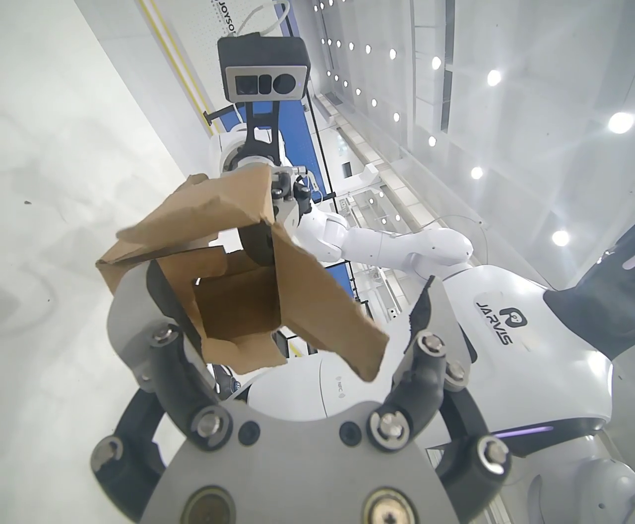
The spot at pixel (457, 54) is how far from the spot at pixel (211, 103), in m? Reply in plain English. The straight-line distance between the spot at pixel (211, 103) and the spot at pixel (457, 54) is 3.71 m.
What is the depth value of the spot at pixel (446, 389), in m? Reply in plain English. Seen from the camera, the spot at pixel (446, 389) lies at a depth of 0.07 m.
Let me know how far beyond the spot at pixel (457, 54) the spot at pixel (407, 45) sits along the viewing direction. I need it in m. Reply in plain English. The spot at pixel (407, 45) is more remote from the camera than the spot at pixel (457, 54) by 0.70 m.
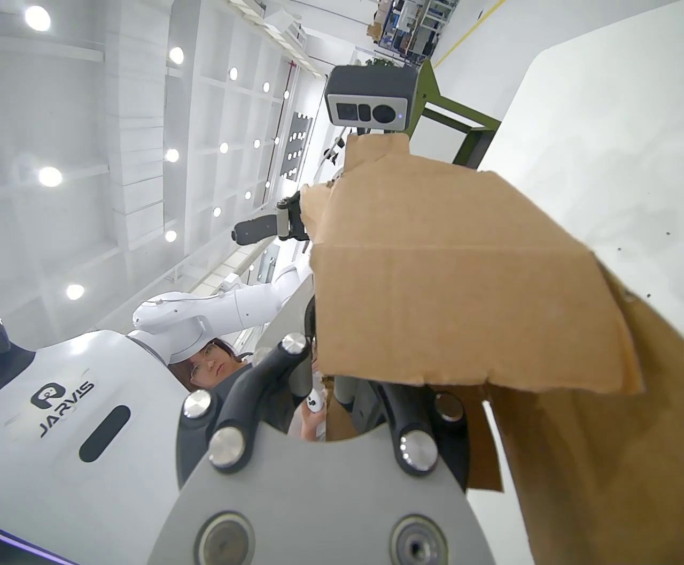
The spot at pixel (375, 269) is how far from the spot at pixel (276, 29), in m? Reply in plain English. The straight-line distance between the spot at pixel (276, 29) and the spot at pixel (375, 269) is 5.81 m.
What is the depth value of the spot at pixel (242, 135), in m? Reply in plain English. Seen from the camera, the spot at pixel (242, 135) lies at a depth of 5.33 m.
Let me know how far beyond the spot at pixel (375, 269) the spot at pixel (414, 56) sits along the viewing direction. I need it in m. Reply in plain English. The spot at pixel (414, 56) is more remote from the camera than the spot at pixel (375, 269) by 4.11 m.
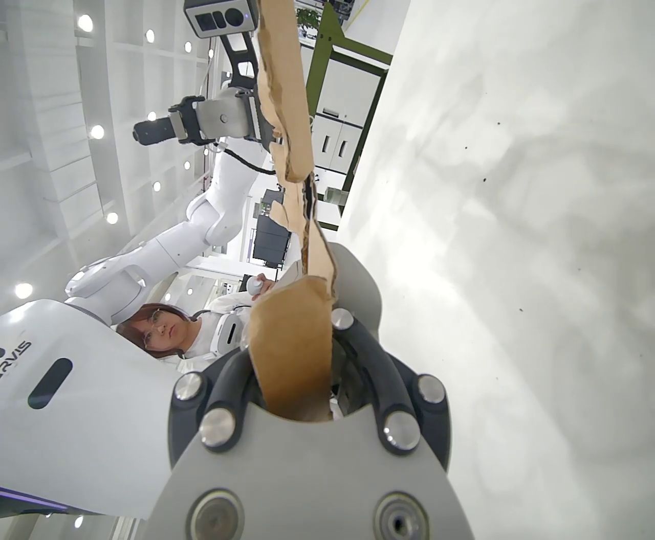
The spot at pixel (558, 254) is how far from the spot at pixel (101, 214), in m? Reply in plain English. The straight-line distance between the spot at pixel (101, 214) and the spot at pixel (558, 254) is 5.41 m.
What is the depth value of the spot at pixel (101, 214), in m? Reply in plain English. Seen from the camera, the spot at pixel (101, 214) lies at a depth of 3.95 m.
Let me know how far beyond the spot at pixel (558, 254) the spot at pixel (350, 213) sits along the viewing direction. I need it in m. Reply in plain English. The spot at pixel (350, 213) is more remote from the camera than the spot at pixel (558, 254) by 0.50 m.
